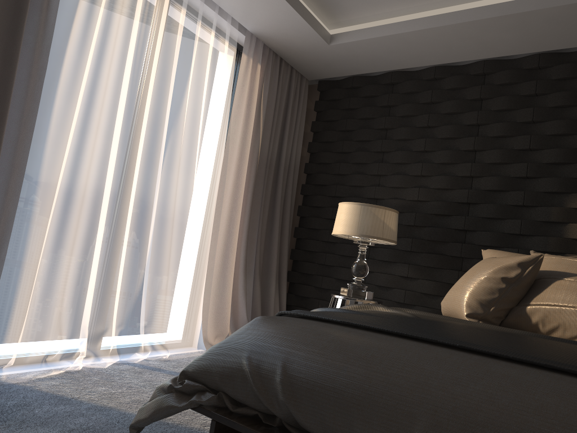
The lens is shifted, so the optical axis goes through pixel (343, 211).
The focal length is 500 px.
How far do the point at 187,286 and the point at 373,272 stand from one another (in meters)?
1.43

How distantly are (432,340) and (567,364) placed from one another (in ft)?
1.27

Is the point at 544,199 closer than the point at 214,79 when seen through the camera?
Yes

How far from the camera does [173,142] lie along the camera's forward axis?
10.9 ft

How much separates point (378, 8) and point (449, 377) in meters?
2.97

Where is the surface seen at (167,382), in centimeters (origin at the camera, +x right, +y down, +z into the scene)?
(-63, 61, 176)

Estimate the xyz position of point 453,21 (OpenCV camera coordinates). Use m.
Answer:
(0.74, -1.27, 3.31)

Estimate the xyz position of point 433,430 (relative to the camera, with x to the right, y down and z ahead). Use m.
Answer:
(0.23, 0.55, 1.24)

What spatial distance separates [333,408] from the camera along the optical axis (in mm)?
1412

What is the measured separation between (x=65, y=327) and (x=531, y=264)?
8.20 ft

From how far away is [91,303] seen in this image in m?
2.81

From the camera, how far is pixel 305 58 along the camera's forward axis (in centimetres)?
424

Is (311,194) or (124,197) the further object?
(311,194)

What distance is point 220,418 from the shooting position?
1.60 metres

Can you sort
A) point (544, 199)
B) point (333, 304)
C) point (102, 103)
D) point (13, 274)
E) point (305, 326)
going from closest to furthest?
point (305, 326) < point (13, 274) < point (102, 103) < point (544, 199) < point (333, 304)

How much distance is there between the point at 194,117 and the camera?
3.48 meters

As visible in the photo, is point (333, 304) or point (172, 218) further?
point (333, 304)

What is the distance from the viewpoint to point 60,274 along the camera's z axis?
2669 millimetres

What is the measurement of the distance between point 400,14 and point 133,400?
303 centimetres

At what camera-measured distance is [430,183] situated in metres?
3.83

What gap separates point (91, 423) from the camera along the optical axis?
206 centimetres

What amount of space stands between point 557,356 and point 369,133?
9.80 feet

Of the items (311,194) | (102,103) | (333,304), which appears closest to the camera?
(102,103)
